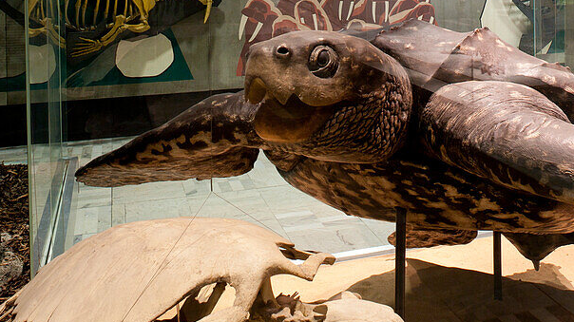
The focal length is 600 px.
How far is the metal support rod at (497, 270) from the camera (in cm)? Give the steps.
Opposite edges: (497, 231), (498, 300)
Physical size ≈ 22.2 cm
Apparent size = √((498 - 497)² + (300 - 231)²) = 69 px
Depth = focal length · physical size / apparent size = 600 · 22.2 / 69 = 193.0 cm
